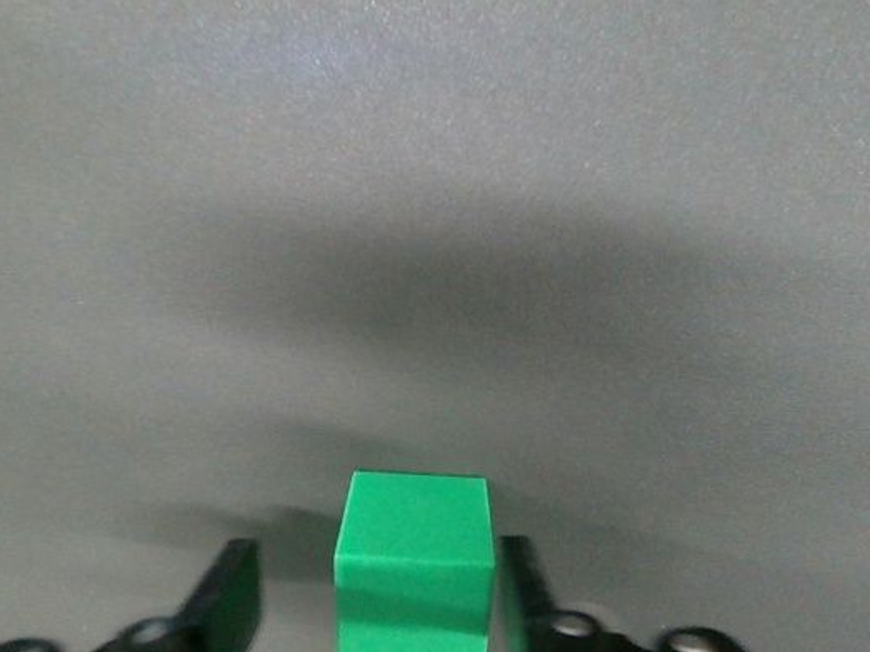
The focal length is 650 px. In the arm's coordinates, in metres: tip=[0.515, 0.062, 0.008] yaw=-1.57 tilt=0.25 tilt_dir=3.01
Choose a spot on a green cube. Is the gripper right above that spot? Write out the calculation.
Green cube: pixel (414, 552)
Spot straight below the gripper: (381, 596)
Gap right in the image: about 0.009 m
Gap up in the image: about 0.024 m
Image right, in the arm's axes = (cos(yaw), sin(yaw)) = (cos(-1.57), sin(-1.57)) = (0.001, -1.000)
Image up, in the arm's axes = (-sin(yaw), cos(yaw)) = (1.000, 0.001)
Move = gap right * image right + gap up * image up = 0.009 * (0.001, -1.000) + 0.024 * (1.000, 0.001) = (0.024, -0.009) m
Target = tip + move = (0.515, 0.062) + (0.024, -0.009) = (0.539, 0.053) m
Length of the move = sqrt(0.024^2 + (-0.009)^2) = 0.026 m
Lined up (within 0.02 m)? 0.026 >= 0.02, so no
